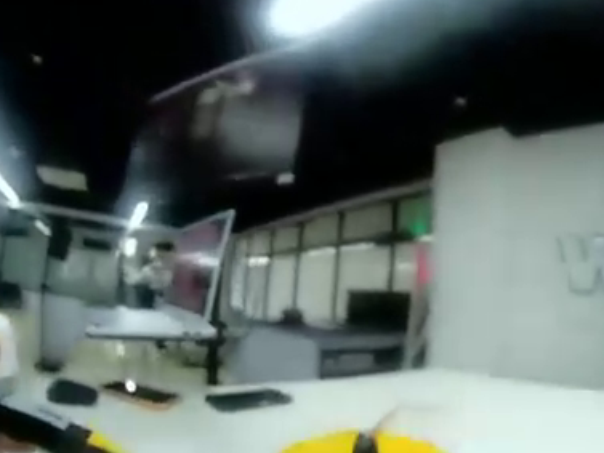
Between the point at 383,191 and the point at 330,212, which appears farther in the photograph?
the point at 330,212

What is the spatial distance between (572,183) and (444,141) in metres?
1.443

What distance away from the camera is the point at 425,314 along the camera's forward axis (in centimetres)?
284.2

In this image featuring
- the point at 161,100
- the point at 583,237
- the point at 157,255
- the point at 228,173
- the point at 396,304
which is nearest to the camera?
the point at 228,173

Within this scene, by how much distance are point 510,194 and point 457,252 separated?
29.03 inches

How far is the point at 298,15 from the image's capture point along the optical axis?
1.839 m

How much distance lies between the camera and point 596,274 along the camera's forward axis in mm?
1821

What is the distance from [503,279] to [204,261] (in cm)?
259.7

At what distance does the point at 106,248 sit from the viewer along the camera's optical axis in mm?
4261

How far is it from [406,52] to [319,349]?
2.442 metres

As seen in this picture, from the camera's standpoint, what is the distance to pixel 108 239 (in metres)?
4.312

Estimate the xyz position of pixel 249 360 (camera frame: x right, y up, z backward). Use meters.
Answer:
(-0.469, -1.108, -2.675)

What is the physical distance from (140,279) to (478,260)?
415.0cm

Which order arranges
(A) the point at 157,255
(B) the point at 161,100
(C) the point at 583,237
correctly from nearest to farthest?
(B) the point at 161,100, (C) the point at 583,237, (A) the point at 157,255

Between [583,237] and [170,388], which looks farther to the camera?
[583,237]

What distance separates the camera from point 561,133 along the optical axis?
2.348 m

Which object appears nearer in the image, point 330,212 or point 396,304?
point 396,304

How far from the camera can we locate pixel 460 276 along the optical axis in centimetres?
279.1

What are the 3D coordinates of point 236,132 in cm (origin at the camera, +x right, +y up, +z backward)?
(-15.0, 21.3, -73.6)

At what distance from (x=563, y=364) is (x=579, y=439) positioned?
85.64 inches

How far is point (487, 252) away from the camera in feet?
8.678

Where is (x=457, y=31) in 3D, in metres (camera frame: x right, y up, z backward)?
(1.129, 1.598, -2.163)

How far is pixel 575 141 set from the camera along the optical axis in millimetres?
2230
